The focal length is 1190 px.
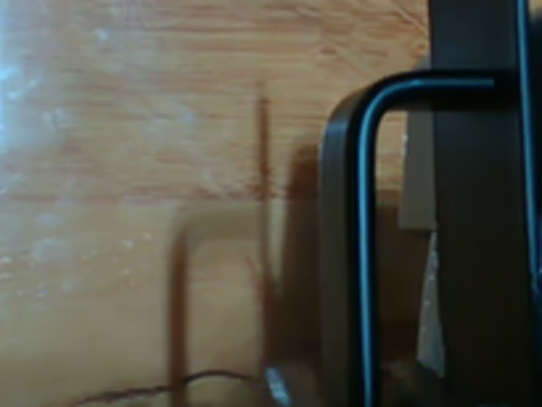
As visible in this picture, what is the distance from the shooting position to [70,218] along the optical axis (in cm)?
35.5

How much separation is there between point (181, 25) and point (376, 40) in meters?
0.06

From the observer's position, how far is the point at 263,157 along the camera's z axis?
37.4cm

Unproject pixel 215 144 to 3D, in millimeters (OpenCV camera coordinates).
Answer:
(-17, -18, 369)

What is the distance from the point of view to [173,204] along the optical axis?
36.4 cm

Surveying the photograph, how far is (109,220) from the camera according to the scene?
0.36 meters

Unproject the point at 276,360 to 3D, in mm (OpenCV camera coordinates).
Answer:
(1, 48, 373)

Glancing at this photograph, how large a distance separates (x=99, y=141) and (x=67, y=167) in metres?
0.01

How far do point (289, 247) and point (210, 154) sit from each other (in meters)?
0.04

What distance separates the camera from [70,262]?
0.35 meters

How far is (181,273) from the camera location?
365mm

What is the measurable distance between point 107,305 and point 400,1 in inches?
5.34

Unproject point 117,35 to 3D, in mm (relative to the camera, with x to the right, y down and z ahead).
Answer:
(-47, -51, 361)

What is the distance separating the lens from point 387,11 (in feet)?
1.27

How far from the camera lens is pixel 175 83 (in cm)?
36.6

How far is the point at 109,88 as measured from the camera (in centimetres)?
36.0
